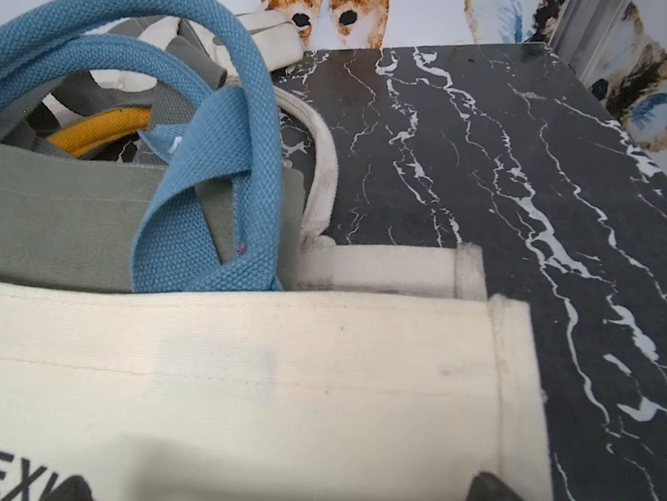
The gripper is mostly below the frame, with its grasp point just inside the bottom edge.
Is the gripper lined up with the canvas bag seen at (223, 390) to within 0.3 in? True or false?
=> false
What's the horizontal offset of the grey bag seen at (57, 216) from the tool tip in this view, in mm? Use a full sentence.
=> The left/right gap between the gripper fingers and the grey bag seen at (57, 216) measures 91 mm left.
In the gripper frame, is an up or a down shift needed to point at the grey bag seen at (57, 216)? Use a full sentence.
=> In the gripper's own frame, pointing straight at the grey bag seen at (57, 216) requires the gripper to move up.
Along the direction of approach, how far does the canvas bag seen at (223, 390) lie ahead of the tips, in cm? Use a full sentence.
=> In the pointing direction, the distance still to close between the jaws and the canvas bag seen at (223, 390) is 2.6 cm.
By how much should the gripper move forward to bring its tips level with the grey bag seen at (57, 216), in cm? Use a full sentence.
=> To be level with the grey bag seen at (57, 216), the gripper must still advance 8.3 cm.
